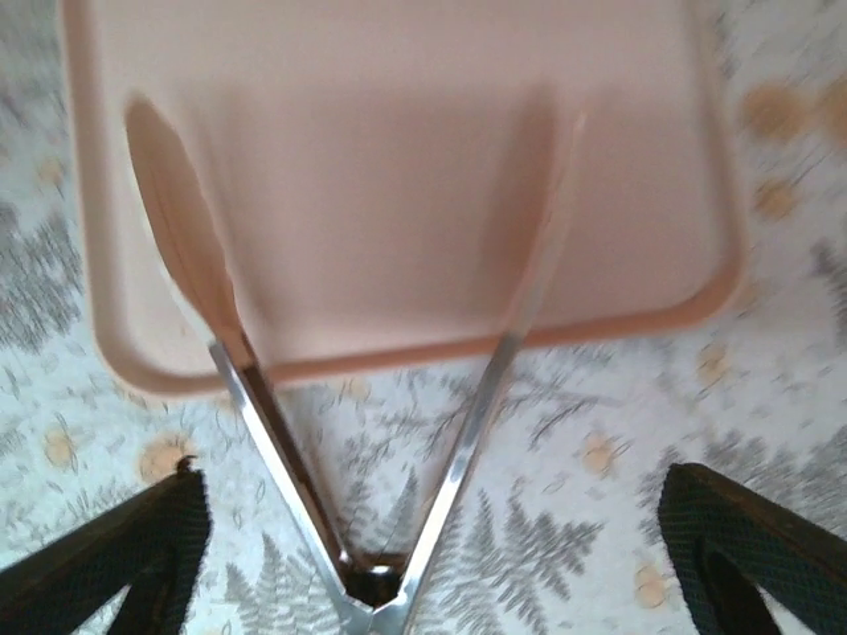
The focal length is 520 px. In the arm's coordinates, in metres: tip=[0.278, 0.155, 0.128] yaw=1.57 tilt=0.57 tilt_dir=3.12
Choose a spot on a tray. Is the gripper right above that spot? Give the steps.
Tray: at (368, 139)
Going straight down, the gripper lands at: (430, 429)
Offset right in the image: about -0.025 m
Offset up in the image: about 0.123 m
Image right, in the arm's axes = (cos(yaw), sin(yaw)) = (cos(1.57), sin(1.57)) = (0.001, 1.000)
Image up, in the arm's axes = (-sin(yaw), cos(yaw)) = (-1.000, 0.001)
Move = offset right * image right + offset up * image up = -0.025 * (0.001, 1.000) + 0.123 * (-1.000, 0.001) = (-0.123, -0.025) m
Goal = tip + move = (0.278, 0.155) + (-0.123, -0.025) = (0.155, 0.130) m
Length of the move = sqrt((-0.123)^2 + (-0.025)^2) = 0.126 m
Lined up (within 0.02 m)? 0.126 >= 0.02, so no
